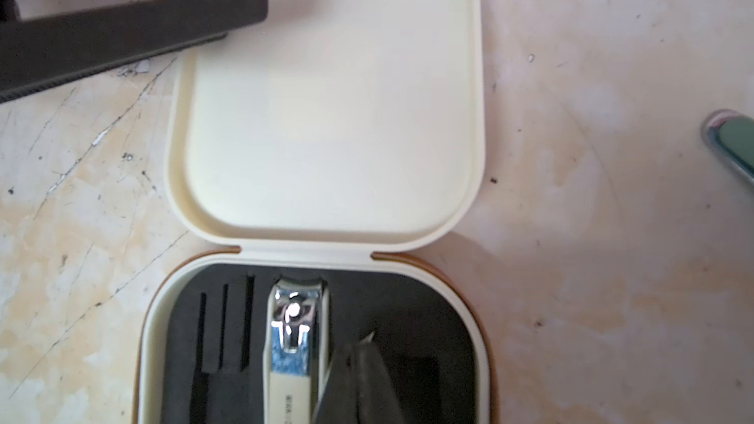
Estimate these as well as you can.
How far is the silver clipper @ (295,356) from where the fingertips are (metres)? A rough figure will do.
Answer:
0.02m.
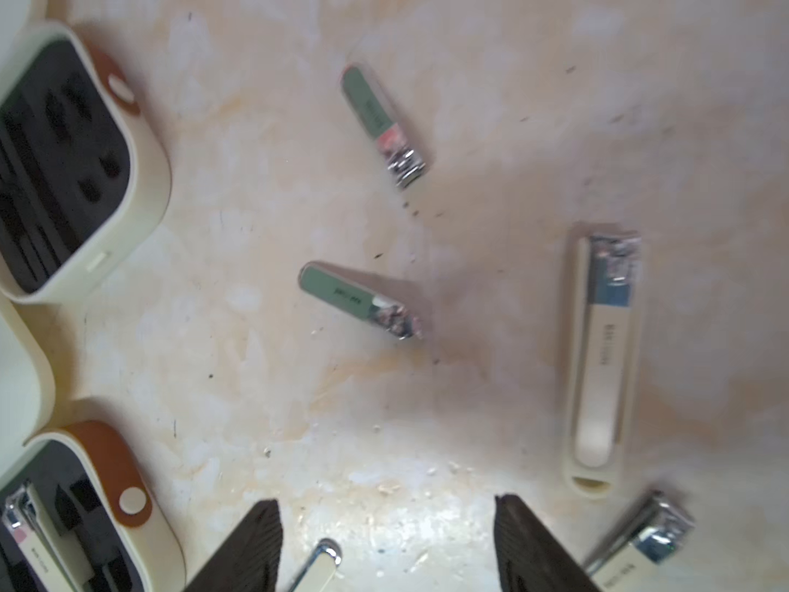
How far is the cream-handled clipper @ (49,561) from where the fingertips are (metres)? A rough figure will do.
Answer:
0.20m.
